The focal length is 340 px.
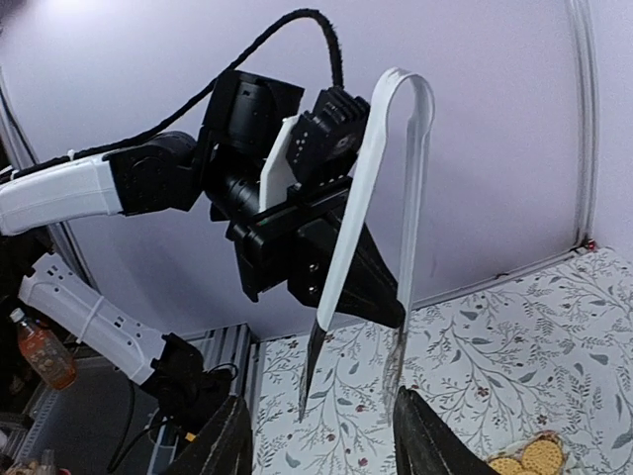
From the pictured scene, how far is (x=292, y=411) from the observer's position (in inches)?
17.10

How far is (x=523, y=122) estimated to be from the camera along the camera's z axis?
477 mm

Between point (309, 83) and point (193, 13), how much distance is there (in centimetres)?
20.3

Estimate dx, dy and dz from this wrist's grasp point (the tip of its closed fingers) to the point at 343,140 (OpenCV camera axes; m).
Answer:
(0.012, -0.101, 0.074)

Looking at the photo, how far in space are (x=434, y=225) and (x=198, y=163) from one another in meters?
0.429

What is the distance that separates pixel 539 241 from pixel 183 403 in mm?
688

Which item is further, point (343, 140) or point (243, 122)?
point (243, 122)

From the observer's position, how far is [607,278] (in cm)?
44.0

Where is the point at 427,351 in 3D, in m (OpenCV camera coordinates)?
(0.163, 0.173, 0.463)

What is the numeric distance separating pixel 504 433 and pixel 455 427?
0.207 feet

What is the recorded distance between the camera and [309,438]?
1.268 feet

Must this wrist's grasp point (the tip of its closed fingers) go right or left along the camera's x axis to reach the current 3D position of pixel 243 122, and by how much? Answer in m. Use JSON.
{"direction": "left", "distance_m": 0.057}

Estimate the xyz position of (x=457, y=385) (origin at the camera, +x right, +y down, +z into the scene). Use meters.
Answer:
(0.187, 0.200, 0.395)

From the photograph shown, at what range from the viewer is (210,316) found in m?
0.632

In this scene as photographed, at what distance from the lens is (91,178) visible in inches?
9.79

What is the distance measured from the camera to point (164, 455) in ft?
1.289

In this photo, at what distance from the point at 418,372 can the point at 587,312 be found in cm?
29.2

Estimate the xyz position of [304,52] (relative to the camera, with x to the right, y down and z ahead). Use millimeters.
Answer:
(-19, -254, 425)

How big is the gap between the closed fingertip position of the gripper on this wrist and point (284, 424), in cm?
38.7

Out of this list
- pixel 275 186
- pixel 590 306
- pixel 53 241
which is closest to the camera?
pixel 275 186

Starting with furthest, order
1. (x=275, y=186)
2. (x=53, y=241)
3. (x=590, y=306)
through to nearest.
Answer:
(x=53, y=241) > (x=590, y=306) > (x=275, y=186)

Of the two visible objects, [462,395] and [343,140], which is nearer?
[343,140]

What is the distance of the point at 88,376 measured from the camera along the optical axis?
0.584m

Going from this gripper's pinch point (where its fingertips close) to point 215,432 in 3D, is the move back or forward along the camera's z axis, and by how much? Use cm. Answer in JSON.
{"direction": "back", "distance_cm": 2.4}

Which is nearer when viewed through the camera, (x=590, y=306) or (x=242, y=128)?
(x=242, y=128)

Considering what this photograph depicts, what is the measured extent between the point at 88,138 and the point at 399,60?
20.02 inches

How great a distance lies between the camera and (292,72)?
43.7 centimetres
